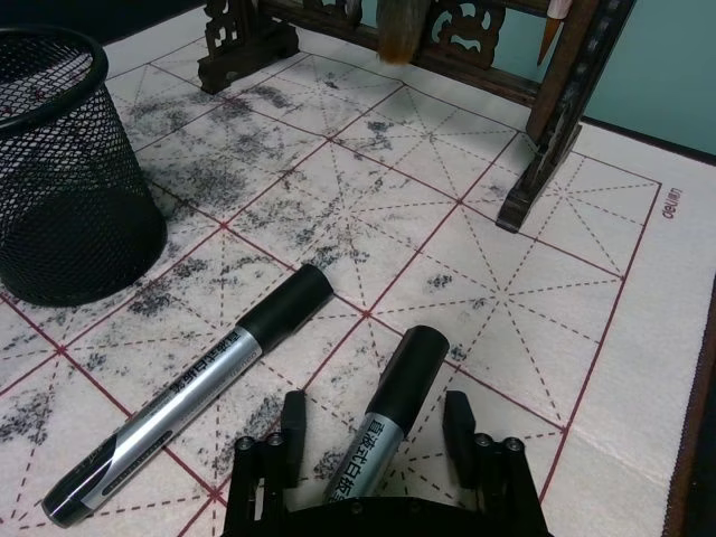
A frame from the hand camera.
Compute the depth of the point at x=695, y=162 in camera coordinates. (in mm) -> 303 mm
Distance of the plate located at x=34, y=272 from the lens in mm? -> I can't answer that: there isn't a plate in the photo.
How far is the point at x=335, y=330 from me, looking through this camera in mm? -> 211 mm
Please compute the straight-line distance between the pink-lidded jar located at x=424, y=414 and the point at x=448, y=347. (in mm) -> There isn't a pink-lidded jar in this view.
